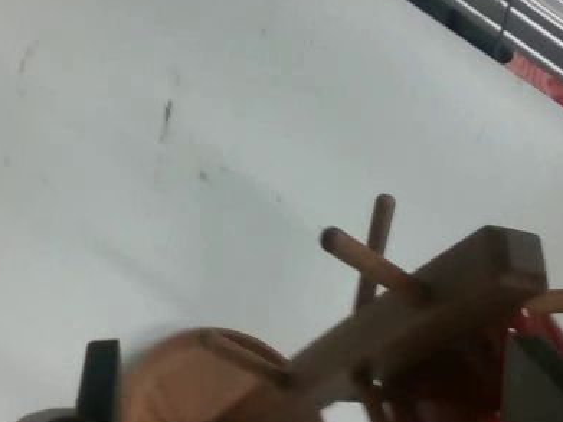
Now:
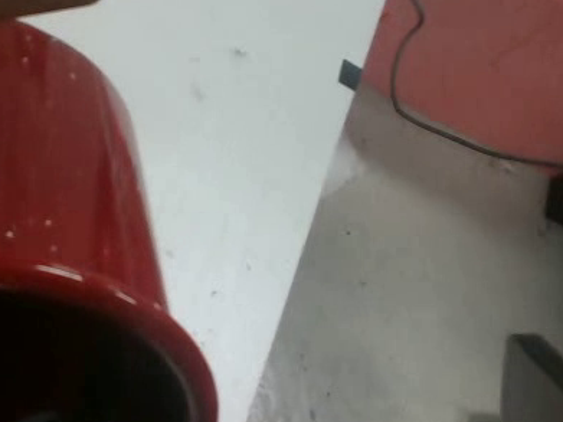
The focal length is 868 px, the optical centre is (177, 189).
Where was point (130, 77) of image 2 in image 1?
hidden
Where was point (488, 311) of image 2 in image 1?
out of view
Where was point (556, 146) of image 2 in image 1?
out of view
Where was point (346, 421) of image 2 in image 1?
out of view
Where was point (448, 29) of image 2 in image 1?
out of view
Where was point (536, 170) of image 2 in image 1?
out of view
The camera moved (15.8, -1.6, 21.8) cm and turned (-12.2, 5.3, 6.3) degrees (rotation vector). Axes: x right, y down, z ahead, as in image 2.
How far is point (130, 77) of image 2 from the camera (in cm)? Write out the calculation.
Match in image 1: hidden, so can't triangulate
Estimated depth ≈ 48.2 cm
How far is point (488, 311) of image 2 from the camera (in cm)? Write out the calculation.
Match in image 1: out of view, so can't triangulate
Estimated depth ≈ 119.8 cm
